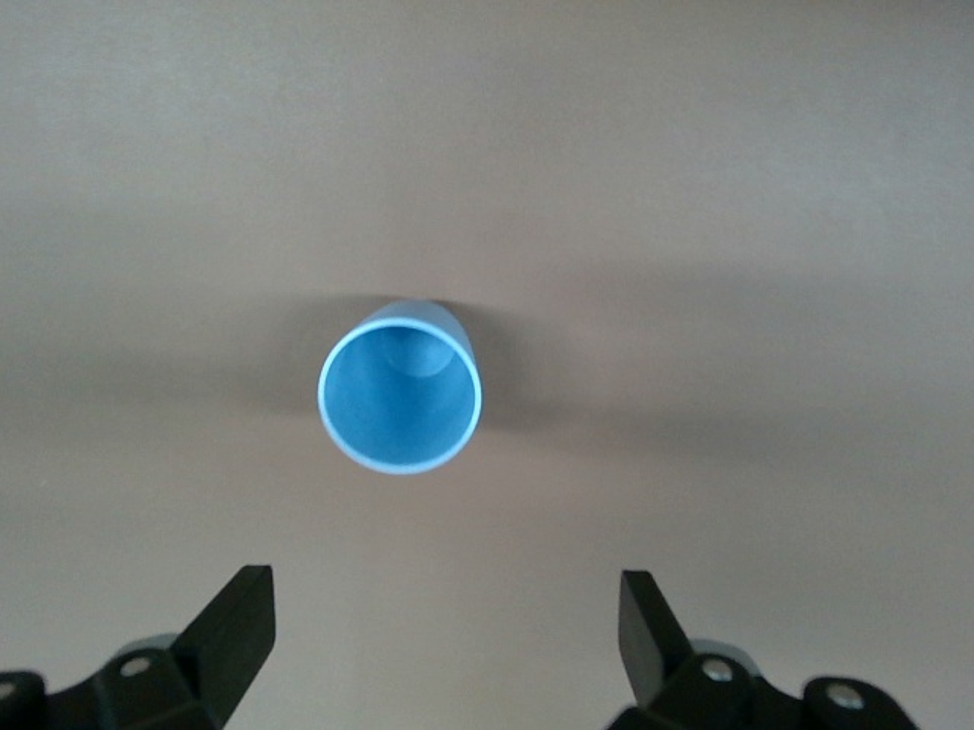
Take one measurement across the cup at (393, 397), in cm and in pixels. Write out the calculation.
Actual size ≈ 8.2 cm
Opposite edges: (332, 439), (470, 347)
Size in pixels = √((470 − 332)² + (439 − 347)²) = 166 px
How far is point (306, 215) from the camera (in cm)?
35.2
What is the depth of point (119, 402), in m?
0.39
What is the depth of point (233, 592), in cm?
13.2
